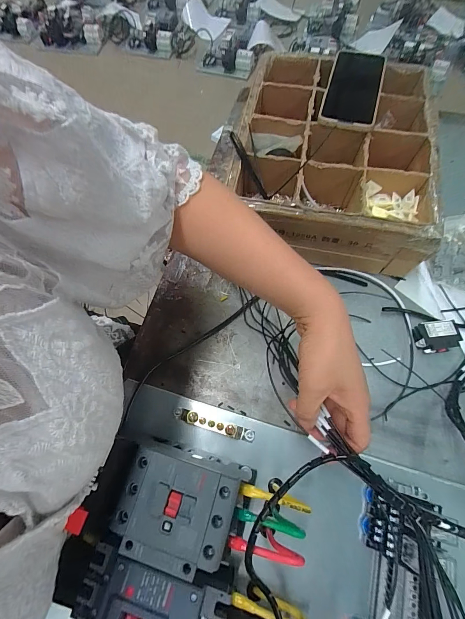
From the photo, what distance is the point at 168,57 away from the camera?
5.988 ft

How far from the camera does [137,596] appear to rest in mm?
245

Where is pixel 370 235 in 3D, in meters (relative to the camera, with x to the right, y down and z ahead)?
(0.178, -0.095, 0.372)

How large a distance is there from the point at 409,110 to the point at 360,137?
4.57 inches

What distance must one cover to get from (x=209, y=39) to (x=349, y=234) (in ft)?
7.207

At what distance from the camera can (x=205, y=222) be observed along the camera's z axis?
0.877 ft

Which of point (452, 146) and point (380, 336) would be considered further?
point (452, 146)

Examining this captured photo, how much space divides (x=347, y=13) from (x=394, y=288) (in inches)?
99.27

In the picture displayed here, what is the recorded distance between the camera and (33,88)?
148mm

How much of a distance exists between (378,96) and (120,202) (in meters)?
0.448

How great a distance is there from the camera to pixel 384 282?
0.435 meters

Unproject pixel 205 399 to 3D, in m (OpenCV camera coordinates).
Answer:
(-0.035, 0.120, 0.381)

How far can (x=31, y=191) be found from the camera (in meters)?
0.154

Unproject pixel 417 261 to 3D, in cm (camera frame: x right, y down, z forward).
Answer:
(25.2, -6.6, 39.3)

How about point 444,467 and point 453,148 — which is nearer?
point 444,467

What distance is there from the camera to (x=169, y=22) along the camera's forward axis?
1926mm

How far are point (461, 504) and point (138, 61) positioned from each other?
246.6cm

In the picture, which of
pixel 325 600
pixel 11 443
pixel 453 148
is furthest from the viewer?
pixel 453 148

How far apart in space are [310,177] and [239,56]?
184.6 centimetres

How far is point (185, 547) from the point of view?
0.721 feet

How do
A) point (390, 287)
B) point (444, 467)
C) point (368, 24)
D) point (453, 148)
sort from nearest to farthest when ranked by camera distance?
1. point (444, 467)
2. point (390, 287)
3. point (453, 148)
4. point (368, 24)

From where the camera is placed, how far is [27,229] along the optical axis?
0.528 feet

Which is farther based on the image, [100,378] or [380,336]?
[380,336]
